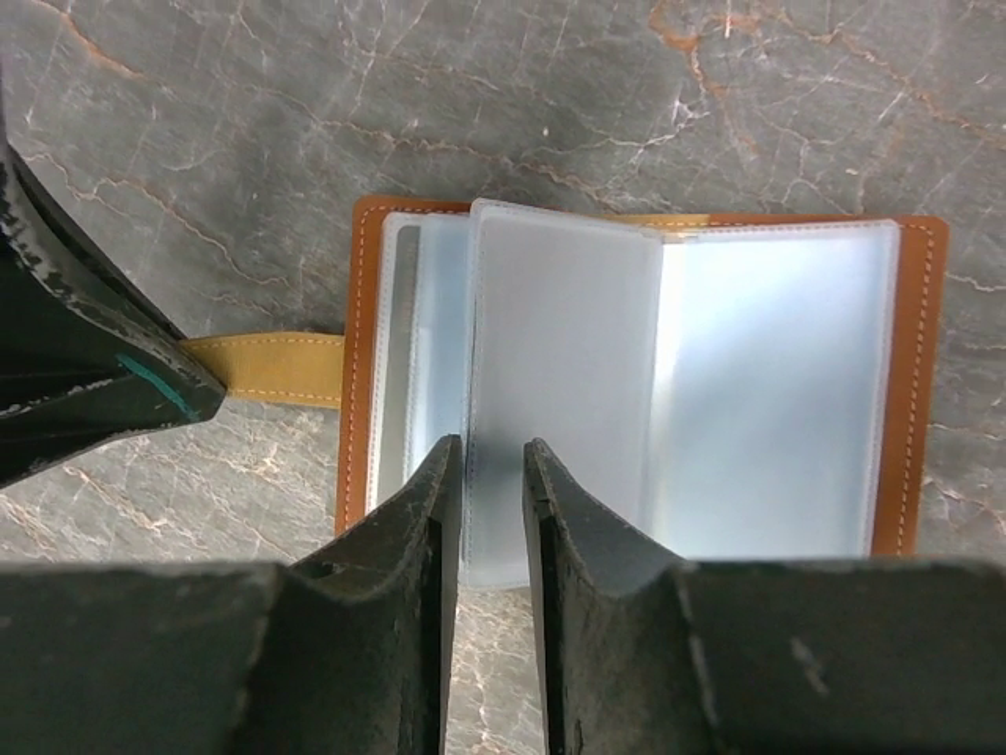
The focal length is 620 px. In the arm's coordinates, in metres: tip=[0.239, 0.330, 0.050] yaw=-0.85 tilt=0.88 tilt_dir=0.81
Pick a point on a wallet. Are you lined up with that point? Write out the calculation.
Wallet: at (725, 370)
Spot straight below the gripper: (497, 445)
Gap right in the image ≈ 0.062 m
Gap up in the image ≈ 0.019 m
Image right, in the arm's axes = (cos(yaw), sin(yaw)) = (cos(-0.85), sin(-0.85)) = (0.660, -0.751)
Image up, in the arm's axes = (-sin(yaw), cos(yaw)) = (0.751, 0.660)
Move = gap right · image right + gap up · image up = 0.062 · (0.660, -0.751) + 0.019 · (0.751, 0.660) = (0.055, -0.034) m
Target = tip + move = (0.239, 0.330) + (0.055, -0.034) = (0.294, 0.296) m
Distance to move = √(0.055² + (-0.034)²) = 0.065 m
Lined up (within 0.02 m)? 0.065 ≥ 0.02, so no
